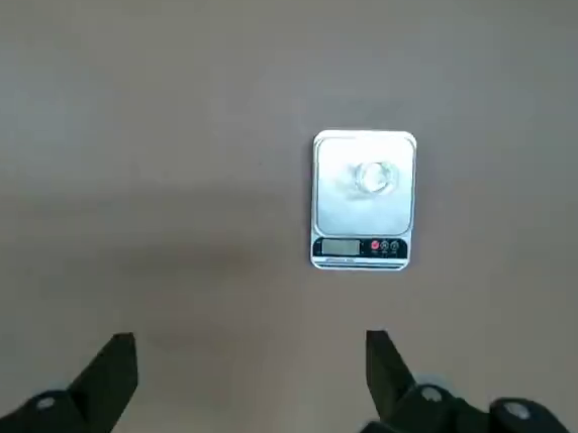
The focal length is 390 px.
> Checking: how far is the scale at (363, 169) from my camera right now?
roughly 551 millimeters
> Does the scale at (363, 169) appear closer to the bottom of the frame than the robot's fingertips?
no
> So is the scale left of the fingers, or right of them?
right
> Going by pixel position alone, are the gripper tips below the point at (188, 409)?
no
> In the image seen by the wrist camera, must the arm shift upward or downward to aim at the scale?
up
